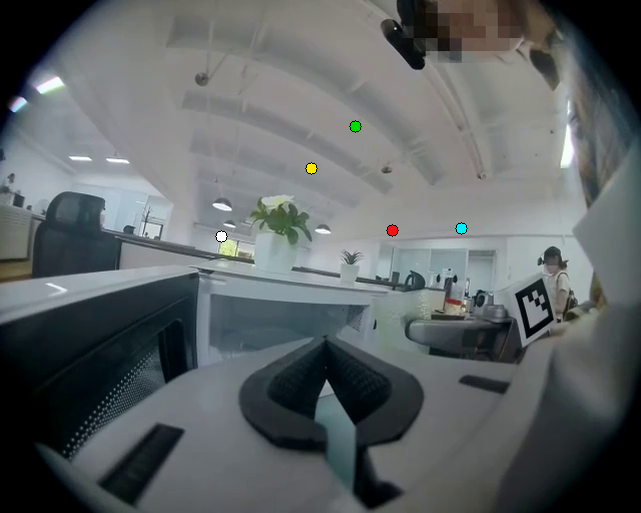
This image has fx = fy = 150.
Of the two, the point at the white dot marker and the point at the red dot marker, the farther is the point at the white dot marker.
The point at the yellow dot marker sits 3.65 m from the camera.
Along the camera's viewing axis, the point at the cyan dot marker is 2.66 m out.
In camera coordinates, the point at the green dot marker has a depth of 2.26 m.
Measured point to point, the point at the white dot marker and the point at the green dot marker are 5.84 m apart.
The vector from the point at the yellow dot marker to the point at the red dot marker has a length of 2.78 m.
